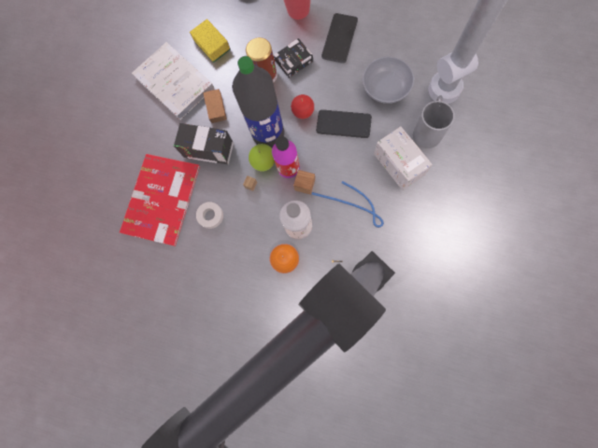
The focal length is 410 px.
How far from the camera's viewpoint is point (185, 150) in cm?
102.9

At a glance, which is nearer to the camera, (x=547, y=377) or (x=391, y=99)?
(x=547, y=377)

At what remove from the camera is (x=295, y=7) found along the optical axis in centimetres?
110.0

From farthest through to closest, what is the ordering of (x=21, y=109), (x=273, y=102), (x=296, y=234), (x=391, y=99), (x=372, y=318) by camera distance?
(x=21, y=109)
(x=391, y=99)
(x=296, y=234)
(x=273, y=102)
(x=372, y=318)

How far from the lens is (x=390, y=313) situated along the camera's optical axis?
962mm

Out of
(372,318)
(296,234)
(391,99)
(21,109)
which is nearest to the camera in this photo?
(372,318)

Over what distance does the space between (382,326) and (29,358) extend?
34.07 inches

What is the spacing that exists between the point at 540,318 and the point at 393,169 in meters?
0.48

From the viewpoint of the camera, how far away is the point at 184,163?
1.07m

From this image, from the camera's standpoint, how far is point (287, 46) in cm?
110.6

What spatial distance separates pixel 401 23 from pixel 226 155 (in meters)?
0.61

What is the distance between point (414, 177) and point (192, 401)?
2.431ft

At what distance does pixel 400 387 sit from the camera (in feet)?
3.03

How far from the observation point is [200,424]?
1.445 feet

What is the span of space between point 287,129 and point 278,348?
768mm

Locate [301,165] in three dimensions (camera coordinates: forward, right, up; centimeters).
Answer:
(105.9, 0.6, 15.2)

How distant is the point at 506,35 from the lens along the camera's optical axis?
1099mm

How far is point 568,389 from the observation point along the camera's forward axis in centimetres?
89.9

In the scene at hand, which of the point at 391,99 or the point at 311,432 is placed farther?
the point at 391,99

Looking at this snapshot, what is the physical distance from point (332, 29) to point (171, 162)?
1.895 feet

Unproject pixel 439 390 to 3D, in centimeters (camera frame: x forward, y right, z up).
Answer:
(91.7, 31.8, -37.7)

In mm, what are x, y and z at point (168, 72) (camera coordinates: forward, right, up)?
(1120, -359, 419)

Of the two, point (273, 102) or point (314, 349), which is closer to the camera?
point (314, 349)
